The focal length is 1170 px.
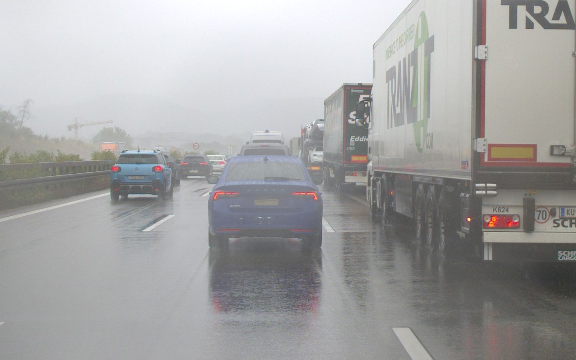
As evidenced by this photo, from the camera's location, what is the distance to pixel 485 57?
1319 centimetres

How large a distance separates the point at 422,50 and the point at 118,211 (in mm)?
19420

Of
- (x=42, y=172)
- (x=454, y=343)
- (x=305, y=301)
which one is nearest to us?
(x=454, y=343)

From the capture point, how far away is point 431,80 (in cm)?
1332

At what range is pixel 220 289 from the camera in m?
17.1

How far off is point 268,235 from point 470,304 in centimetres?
458

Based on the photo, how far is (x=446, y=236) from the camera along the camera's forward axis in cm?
1322

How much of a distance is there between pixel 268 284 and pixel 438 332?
4263mm

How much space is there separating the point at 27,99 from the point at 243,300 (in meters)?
15.9

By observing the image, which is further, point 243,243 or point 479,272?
point 243,243

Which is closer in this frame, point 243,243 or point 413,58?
point 413,58

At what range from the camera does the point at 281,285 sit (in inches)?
672

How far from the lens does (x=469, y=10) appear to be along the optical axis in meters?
13.1

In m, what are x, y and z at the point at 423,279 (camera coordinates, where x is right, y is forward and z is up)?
(1.53, 13.24, -1.12)

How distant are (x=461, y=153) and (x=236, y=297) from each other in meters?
5.06

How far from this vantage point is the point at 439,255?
523 inches

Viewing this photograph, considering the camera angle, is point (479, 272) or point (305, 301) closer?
point (479, 272)

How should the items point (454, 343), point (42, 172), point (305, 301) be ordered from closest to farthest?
point (454, 343) < point (305, 301) < point (42, 172)

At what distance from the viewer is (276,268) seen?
1696 cm

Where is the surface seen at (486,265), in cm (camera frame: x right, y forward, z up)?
(222, 1313, -95)

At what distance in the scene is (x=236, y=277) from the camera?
17058mm

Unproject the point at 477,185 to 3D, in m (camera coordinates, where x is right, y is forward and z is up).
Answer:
(2.15, 13.23, -0.06)

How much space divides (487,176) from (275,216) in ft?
15.0
